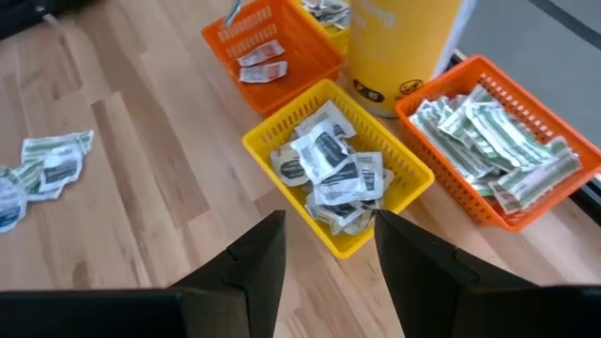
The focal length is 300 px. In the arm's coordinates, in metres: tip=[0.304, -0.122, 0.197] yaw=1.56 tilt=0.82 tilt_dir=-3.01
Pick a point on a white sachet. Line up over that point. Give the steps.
White sachet: at (269, 50)
Spot straight below the gripper: (348, 279)
Error right in the image: about -0.089 m
Error up in the image: about 0.291 m
Image right, in the arm's axes = (cos(yaw), sin(yaw)) = (cos(1.56), sin(1.56)) = (0.011, 1.000)
Image up, in the arm's axes = (-sin(yaw), cos(yaw)) = (-1.000, 0.011)
Move = error right * image right + error up * image up = -0.089 * (0.011, 1.000) + 0.291 * (-1.000, 0.011) = (-0.292, -0.086) m
Target = tip + move = (0.304, -0.122) + (-0.292, -0.086) = (0.012, -0.208) m
Distance to move = sqrt((-0.292)^2 + (-0.086)^2) = 0.304 m
Already lined up (within 0.02 m)? 0.304 >= 0.02, so no
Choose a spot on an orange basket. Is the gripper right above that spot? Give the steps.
Orange basket: at (476, 70)
Spot straight below the gripper: (348, 279)
Error right in the image: about 0.146 m
Error up in the image: about 0.200 m
Image right, in the arm's axes = (cos(yaw), sin(yaw)) = (cos(1.56), sin(1.56)) = (0.011, 1.000)
Image up, in the arm's axes = (-sin(yaw), cos(yaw)) = (-1.000, 0.011)
Move = error right * image right + error up * image up = 0.146 * (0.011, 1.000) + 0.200 * (-1.000, 0.011) = (-0.198, 0.148) m
Target = tip + move = (0.304, -0.122) + (-0.198, 0.148) = (0.106, 0.026) m
Distance to move = sqrt((-0.198)^2 + 0.148^2) = 0.247 m
Lined up (within 0.02 m)? 0.247 >= 0.02, so no
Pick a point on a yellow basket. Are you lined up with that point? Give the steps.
Yellow basket: at (264, 140)
Spot straight below the gripper: (348, 279)
Error right in the image: about -0.079 m
Error up in the image: about 0.134 m
Image right, in the arm's axes = (cos(yaw), sin(yaw)) = (cos(1.56), sin(1.56)) = (0.011, 1.000)
Image up, in the arm's axes = (-sin(yaw), cos(yaw)) = (-1.000, 0.011)
Move = error right * image right + error up * image up = -0.079 * (0.011, 1.000) + 0.134 * (-1.000, 0.011) = (-0.135, -0.078) m
Target = tip + move = (0.304, -0.122) + (-0.135, -0.078) = (0.169, -0.200) m
Distance to move = sqrt((-0.135)^2 + (-0.078)^2) = 0.156 m
Lined up (within 0.02 m)? 0.156 >= 0.02, so no
